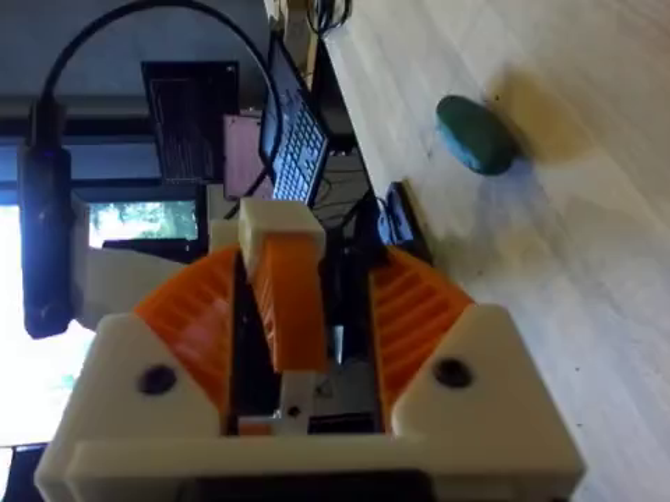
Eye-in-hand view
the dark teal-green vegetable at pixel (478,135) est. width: 0.036 m
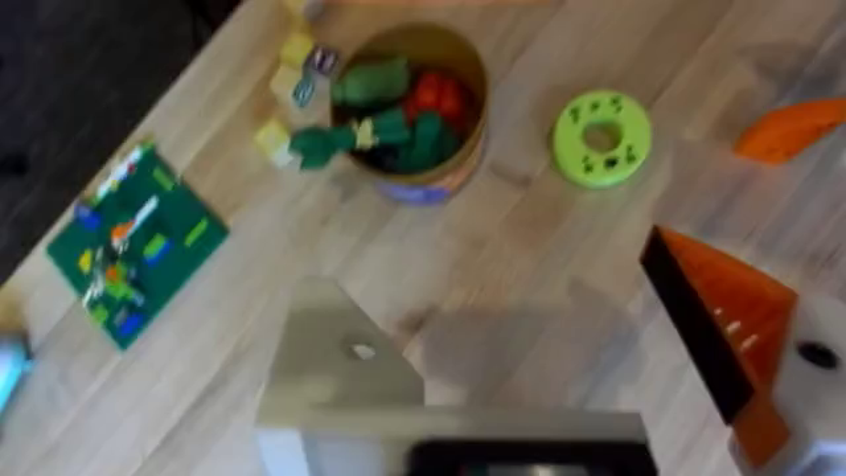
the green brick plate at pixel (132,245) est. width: 0.164 m
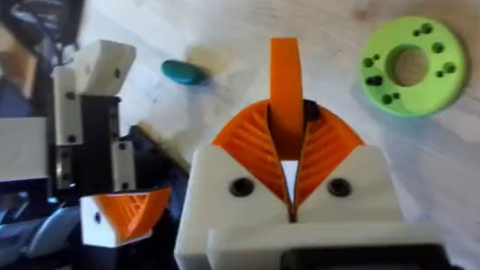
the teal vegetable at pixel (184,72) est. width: 0.033 m
